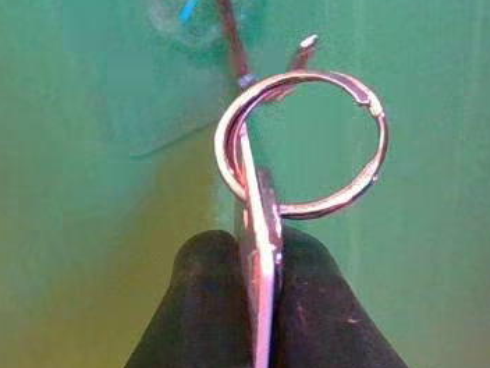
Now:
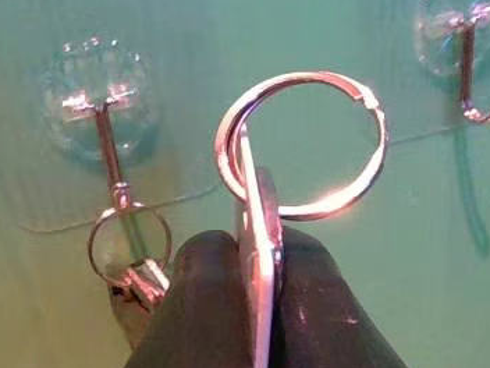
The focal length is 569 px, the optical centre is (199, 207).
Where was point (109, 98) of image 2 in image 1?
moved
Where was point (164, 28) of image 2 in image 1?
out of view
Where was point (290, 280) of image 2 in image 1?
on the gripper
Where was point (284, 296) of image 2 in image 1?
on the gripper
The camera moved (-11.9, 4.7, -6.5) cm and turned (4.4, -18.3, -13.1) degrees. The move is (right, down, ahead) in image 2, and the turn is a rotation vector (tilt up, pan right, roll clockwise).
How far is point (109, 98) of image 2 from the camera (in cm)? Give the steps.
In image 1: it moved, so can't triangulate
Depth by eye ≈ 13.0 cm
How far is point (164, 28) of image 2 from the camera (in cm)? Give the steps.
In image 1: out of view, so can't triangulate
Depth by eye ≈ 12.6 cm
